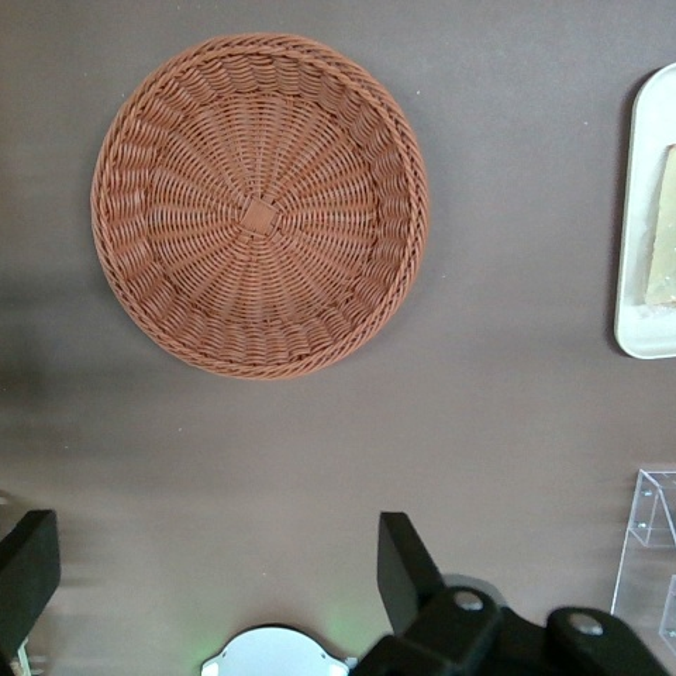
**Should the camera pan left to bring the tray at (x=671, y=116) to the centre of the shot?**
no

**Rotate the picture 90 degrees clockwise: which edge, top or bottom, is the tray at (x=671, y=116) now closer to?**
bottom

